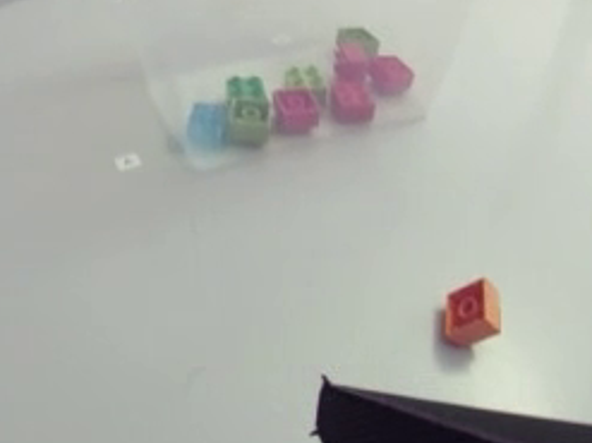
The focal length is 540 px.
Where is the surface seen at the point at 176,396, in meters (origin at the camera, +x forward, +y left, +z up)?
(0.290, 0.065, -0.099)

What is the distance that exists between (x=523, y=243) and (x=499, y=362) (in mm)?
111

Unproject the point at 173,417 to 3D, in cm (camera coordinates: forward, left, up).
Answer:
(28.2, 6.4, -10.9)

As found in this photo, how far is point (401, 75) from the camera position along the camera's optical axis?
0.423 m

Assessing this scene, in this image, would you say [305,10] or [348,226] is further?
[348,226]

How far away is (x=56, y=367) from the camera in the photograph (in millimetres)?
290

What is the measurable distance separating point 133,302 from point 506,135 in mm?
369

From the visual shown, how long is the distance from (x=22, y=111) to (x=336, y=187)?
0.947 feet

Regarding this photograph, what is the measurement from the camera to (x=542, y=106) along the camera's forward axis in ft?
1.745

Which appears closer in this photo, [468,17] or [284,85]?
[284,85]

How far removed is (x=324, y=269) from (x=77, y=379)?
17.3 centimetres

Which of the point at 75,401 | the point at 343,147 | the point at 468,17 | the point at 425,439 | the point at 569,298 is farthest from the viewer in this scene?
the point at 468,17

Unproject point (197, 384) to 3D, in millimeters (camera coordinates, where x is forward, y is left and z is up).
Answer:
(297, 54, -93)

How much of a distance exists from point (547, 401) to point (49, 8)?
65.3 centimetres

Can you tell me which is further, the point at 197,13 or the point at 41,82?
the point at 41,82

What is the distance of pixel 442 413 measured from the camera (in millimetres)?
78

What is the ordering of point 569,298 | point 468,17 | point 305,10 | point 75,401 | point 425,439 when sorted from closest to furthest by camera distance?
point 425,439 → point 75,401 → point 305,10 → point 569,298 → point 468,17

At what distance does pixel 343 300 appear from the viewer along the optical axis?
346 mm

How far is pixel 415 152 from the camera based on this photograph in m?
0.452

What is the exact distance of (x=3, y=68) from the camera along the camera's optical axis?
0.492m

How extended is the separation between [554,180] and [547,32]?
1.064 feet

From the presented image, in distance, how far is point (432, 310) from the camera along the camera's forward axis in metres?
0.350

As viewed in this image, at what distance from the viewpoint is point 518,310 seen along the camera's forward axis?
35.8 centimetres
